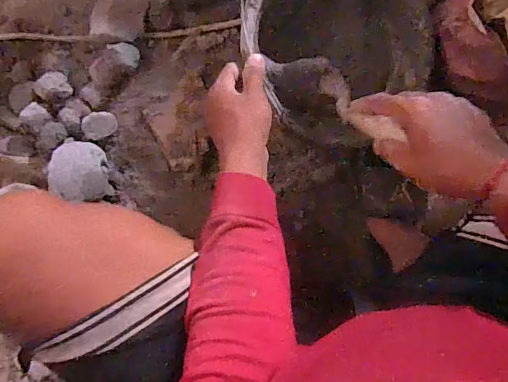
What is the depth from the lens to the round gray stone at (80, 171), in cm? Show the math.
Opposite edges: (46, 171), (109, 171)
True size across the line of sight ~ 9.7 cm
Size in the image = 109 - 46 = 63 px
Focal length ~ 430 px
Depth = focal length * true size / size in the image = 430 * 9.7 / 63 = 66.2 cm
